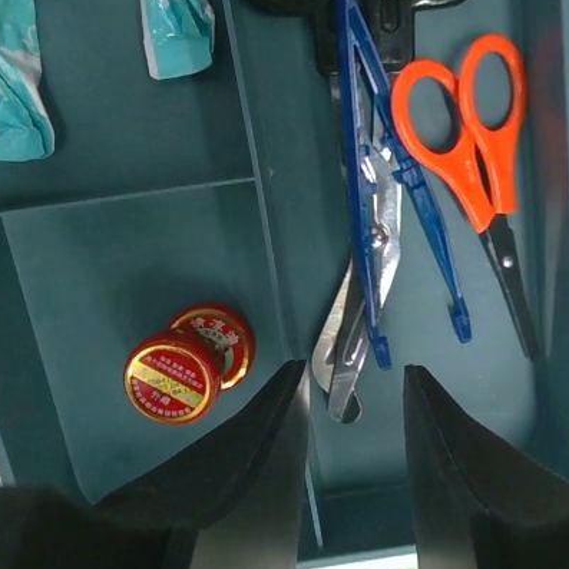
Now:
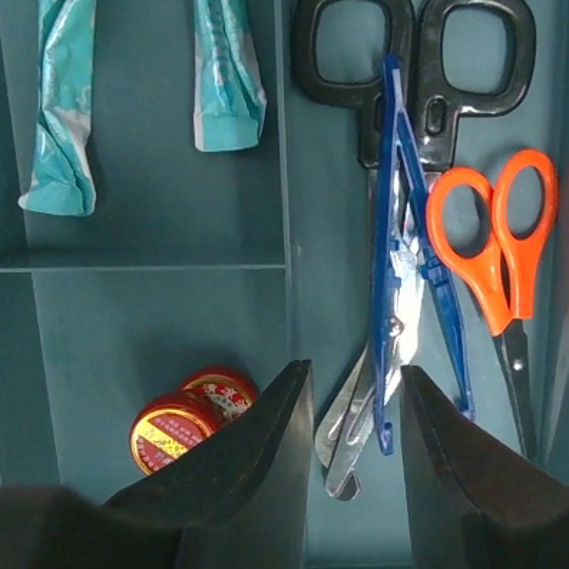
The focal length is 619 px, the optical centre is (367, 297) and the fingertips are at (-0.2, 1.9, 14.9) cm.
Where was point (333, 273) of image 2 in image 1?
[307, 190]
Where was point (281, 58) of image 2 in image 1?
out of view
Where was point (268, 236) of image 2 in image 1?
[231, 160]
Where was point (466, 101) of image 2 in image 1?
out of view
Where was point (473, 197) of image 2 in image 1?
[439, 90]
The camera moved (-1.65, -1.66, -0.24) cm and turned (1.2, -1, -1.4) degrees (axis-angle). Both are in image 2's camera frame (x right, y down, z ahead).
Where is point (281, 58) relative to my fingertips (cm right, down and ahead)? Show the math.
Same point in image 1: out of view, so can't triangulate
Depth by eye: about 14.5 cm
Right of the camera = (x - centre x) * depth / focal length = (281 - 367) * 14.5 / 619 = -2.0 cm
Down from the camera = (y - centre y) * depth / focal length = (58 - 297) * 14.5 / 619 = -5.6 cm
Offset = (right, down, depth) - fingertips = (-2.0, -5.6, 14.5) - (-0.2, 1.9, 14.9) = (-1.8, -7.5, -0.4) cm
Between the fingers? no
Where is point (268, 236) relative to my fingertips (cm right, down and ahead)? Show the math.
Same point in image 1: (231, 160)
Lens distortion: small
Without the rotation = (231, 160) rotated by (-1.2, 1, 1.4) degrees = (246, 171)
Disparity in y = 171 - 236 = -65 px
Pixels from centre = 171 - 297 = -126 px
Depth = (focal length * move down - pixels from centre * move ahead) / disparity = (619 * (-1.66) - (-126) * (-0.24)) / (-65) = (-1027.54 - 30.24) / (-65) = -1057.78 / (-65) = 16.3 cm
Right of the camera = (x - centre x) * depth / focal length = (268 - 367) * 16.3 / 619 = -2.6 cm
Down from the camera = (y - centre y) * depth / focal length = (236 - 297) * 16.3 / 619 = -1.6 cm
Offset = (right, down, depth) - fingertips = (-2.6, -1.6, 16.3) - (-0.2, 1.9, 14.9) = (-2.4, -3.5, 1.4) cm
Between the fingers? no
